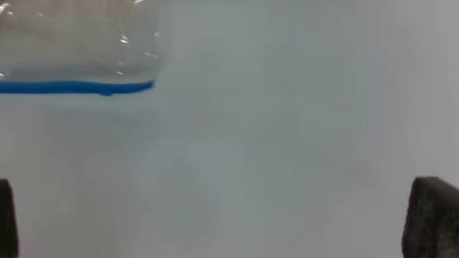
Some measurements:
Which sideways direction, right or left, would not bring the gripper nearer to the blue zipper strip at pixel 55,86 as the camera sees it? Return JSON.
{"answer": "right"}

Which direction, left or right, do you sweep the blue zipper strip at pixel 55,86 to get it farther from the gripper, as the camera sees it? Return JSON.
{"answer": "left"}

